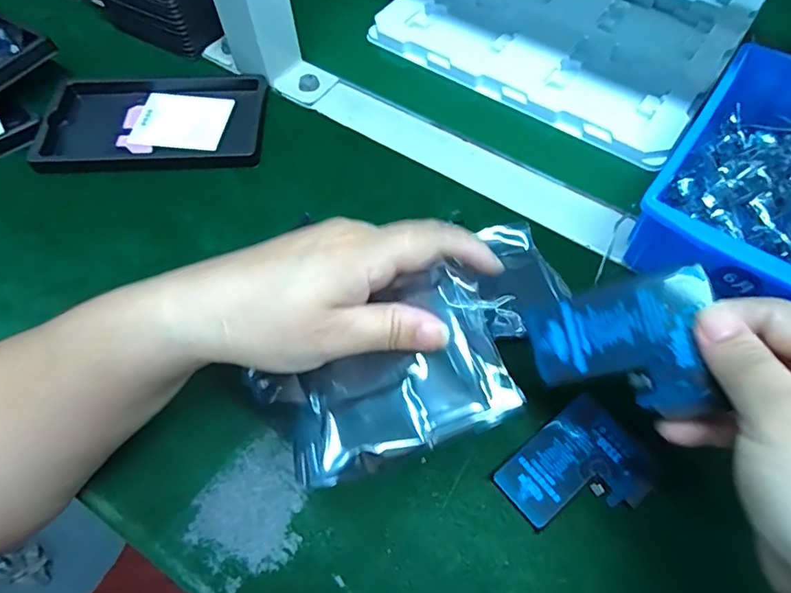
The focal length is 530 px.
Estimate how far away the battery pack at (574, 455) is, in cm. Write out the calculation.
Edge pixels: (531, 527), (631, 435)
True size ≈ 7.3 cm
Size in pixels = √((631 - 531)² + (527 - 435)²) = 136 px
Depth = focal length · true size / size in pixels = 530 · 7.3 / 136 = 28.4 cm
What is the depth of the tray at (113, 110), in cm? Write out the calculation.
Edge pixels: (39, 127), (264, 122)
True size ≈ 17.3 cm
Size in pixels = √((264 - 39)² + (127 - 122)²) = 225 px
Depth = focal length · true size / size in pixels = 530 · 17.3 / 225 = 40.8 cm
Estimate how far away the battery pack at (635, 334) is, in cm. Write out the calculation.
Edge pixels: (525, 313), (724, 405)
True size ≈ 9.3 cm
Size in pixels = √((724 - 525)² + (405 - 313)²) = 219 px
Depth = focal length · true size / size in pixels = 530 · 9.3 / 219 = 22.5 cm
